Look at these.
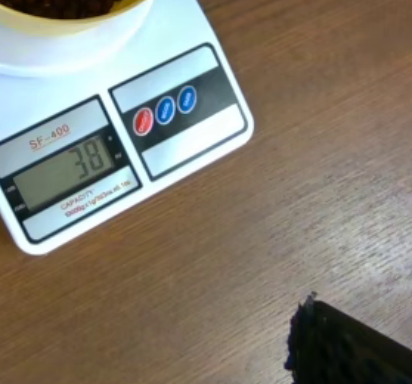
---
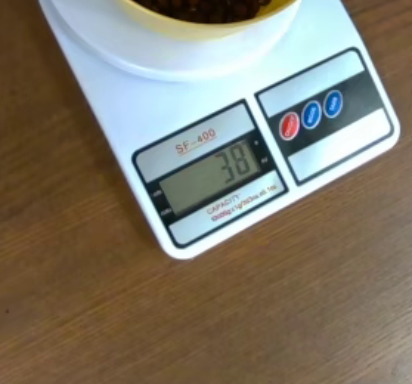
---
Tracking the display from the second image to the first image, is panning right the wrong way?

Yes

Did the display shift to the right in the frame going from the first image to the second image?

Yes

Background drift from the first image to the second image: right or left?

Right

